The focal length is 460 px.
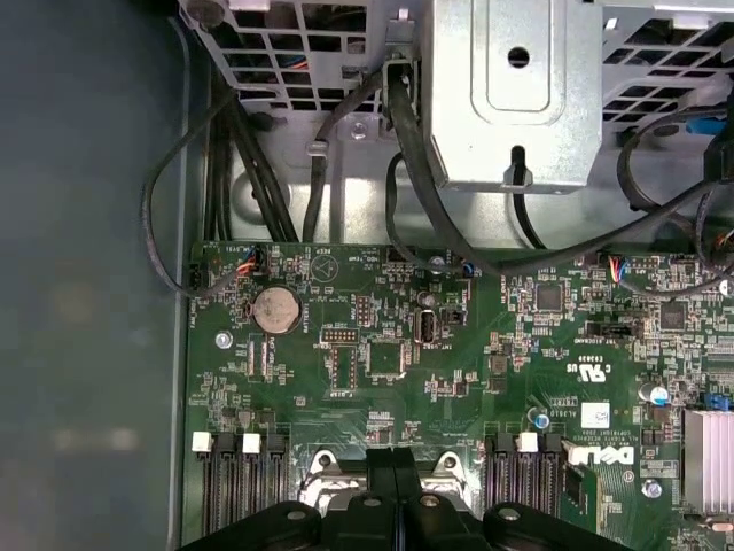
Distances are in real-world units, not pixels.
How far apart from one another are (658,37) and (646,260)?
0.328ft

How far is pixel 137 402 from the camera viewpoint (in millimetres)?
164

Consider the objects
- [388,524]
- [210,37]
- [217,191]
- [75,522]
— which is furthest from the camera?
[217,191]

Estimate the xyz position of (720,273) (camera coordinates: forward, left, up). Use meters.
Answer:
(0.192, -0.152, 0.003)

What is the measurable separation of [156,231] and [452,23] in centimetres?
12.7

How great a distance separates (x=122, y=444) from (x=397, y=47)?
0.538 ft

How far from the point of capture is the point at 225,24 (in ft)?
0.47

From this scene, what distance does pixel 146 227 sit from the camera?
163mm

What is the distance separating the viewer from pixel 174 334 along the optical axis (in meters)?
0.20

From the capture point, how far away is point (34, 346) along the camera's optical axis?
10.9 centimetres

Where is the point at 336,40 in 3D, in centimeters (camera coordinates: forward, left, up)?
(15.3, 0.9, 8.1)

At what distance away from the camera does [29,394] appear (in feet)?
0.35

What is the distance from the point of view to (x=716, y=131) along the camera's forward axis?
0.20 m

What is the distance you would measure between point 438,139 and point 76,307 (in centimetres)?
11.1

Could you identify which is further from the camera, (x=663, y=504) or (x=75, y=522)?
(x=663, y=504)

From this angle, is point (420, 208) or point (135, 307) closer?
point (135, 307)

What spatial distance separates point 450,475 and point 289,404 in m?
0.08

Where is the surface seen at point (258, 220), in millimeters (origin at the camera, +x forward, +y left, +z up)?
(221, 51, 29)

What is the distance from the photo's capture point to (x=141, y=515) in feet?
0.55

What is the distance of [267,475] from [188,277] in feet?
0.31

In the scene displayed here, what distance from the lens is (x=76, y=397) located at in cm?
12.6

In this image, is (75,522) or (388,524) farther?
(75,522)

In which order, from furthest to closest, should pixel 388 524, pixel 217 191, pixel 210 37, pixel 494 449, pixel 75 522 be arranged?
1. pixel 217 191
2. pixel 494 449
3. pixel 210 37
4. pixel 75 522
5. pixel 388 524
